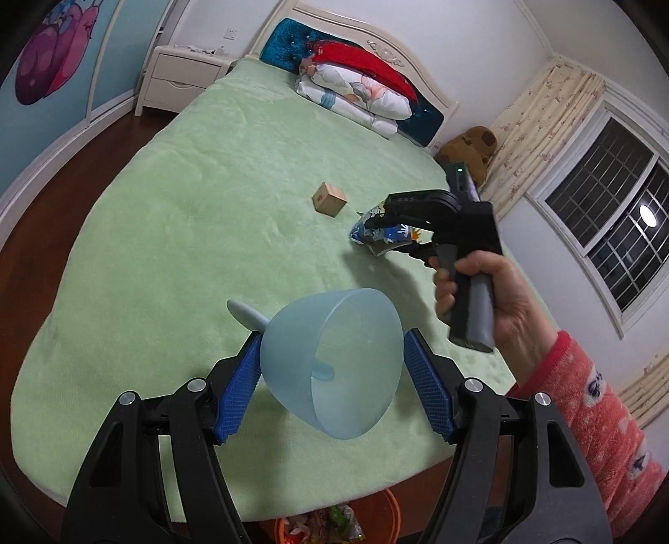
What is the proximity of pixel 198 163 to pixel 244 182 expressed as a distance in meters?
0.071

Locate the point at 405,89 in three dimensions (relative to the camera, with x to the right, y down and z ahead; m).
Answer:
(0.421, -1.122, 1.235)

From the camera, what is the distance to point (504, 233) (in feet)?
6.427

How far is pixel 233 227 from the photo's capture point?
0.801ft

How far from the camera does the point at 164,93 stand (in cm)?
102.3

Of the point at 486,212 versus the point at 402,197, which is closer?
the point at 486,212

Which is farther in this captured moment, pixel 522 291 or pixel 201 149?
pixel 201 149

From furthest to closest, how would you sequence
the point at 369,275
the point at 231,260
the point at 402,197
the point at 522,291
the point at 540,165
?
the point at 540,165, the point at 369,275, the point at 402,197, the point at 231,260, the point at 522,291

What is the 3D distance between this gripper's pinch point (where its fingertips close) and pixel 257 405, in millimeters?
88

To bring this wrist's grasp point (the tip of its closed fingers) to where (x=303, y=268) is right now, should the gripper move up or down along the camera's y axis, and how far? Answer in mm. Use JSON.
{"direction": "up", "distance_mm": 40}

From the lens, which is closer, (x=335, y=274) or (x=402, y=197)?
(x=402, y=197)

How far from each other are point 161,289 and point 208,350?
0.060m

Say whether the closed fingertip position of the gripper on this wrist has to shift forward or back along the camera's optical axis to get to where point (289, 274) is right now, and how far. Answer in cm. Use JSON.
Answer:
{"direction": "forward", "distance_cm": 11.5}

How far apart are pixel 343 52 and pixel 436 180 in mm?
904

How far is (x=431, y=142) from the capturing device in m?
2.071

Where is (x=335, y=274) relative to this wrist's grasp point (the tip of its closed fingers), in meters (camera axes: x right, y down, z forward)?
(-0.001, -0.034, 0.154)

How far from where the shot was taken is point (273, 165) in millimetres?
382

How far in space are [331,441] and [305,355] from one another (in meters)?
0.139

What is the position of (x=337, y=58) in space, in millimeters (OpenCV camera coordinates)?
(3, -1135, 1008)

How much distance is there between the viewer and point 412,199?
0.238m

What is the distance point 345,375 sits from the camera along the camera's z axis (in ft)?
0.380

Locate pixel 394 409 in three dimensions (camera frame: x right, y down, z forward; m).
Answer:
(0.054, 0.128, 0.215)

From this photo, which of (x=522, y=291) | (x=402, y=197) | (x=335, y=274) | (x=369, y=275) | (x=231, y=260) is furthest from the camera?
(x=369, y=275)

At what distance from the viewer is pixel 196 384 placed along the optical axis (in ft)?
0.225

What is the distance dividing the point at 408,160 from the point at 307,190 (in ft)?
3.437

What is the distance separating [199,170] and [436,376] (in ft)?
1.077

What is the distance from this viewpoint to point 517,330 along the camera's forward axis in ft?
0.567
